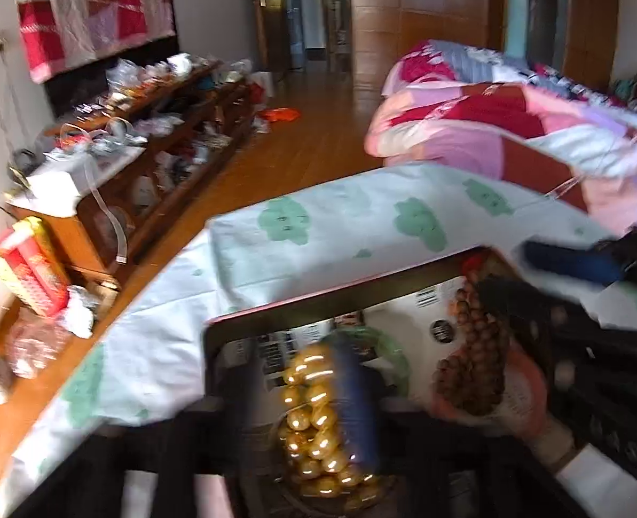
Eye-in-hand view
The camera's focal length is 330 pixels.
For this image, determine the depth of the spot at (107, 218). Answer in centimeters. 90.1
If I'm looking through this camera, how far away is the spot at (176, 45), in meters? 1.384
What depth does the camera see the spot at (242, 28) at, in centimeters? 216.6
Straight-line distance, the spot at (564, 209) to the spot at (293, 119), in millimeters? 2117
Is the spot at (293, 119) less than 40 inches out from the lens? nope
